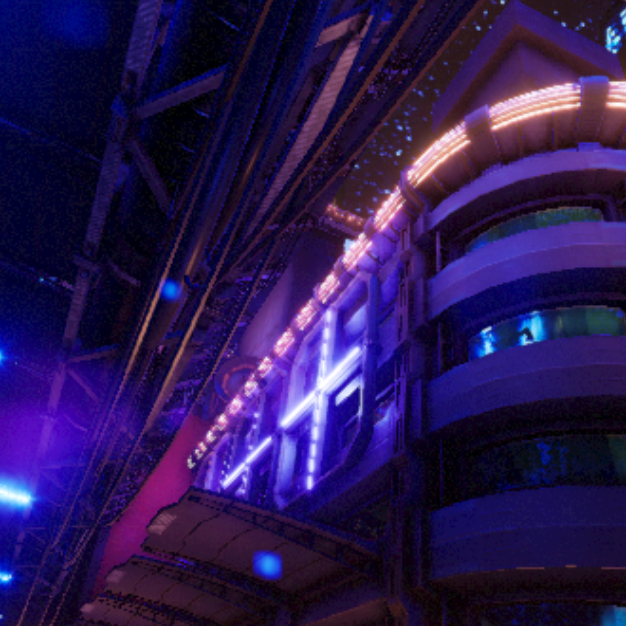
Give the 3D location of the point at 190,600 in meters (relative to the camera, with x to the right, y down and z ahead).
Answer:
(-3.59, 8.47, 16.49)

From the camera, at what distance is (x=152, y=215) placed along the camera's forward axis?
8053mm

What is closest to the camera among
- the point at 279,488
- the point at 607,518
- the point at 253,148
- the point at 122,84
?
the point at 253,148

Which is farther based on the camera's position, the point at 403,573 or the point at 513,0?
the point at 513,0

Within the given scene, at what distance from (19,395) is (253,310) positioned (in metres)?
11.1

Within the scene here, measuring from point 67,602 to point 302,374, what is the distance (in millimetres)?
17526

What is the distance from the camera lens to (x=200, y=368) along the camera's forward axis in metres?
17.9

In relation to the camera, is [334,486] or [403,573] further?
[334,486]

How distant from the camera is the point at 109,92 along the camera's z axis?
39.9 feet

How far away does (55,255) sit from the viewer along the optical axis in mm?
15526

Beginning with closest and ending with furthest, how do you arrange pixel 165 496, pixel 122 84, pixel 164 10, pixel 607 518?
pixel 122 84, pixel 164 10, pixel 607 518, pixel 165 496

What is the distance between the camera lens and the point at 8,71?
12.0 meters

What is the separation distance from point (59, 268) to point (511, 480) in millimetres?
12092

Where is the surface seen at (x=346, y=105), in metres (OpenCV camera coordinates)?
(0.07, -0.53, 1.74)

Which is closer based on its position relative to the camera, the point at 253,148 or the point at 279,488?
the point at 253,148

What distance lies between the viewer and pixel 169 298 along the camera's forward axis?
4.90 metres

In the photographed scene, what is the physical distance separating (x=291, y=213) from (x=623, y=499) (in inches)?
355

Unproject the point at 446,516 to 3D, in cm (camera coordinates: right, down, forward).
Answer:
(232, 368, 1089)

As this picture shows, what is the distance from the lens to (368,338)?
52.3 ft

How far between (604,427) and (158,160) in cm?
864

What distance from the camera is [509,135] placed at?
53.5ft

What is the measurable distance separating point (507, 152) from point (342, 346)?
6.54 m

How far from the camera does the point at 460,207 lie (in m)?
15.9
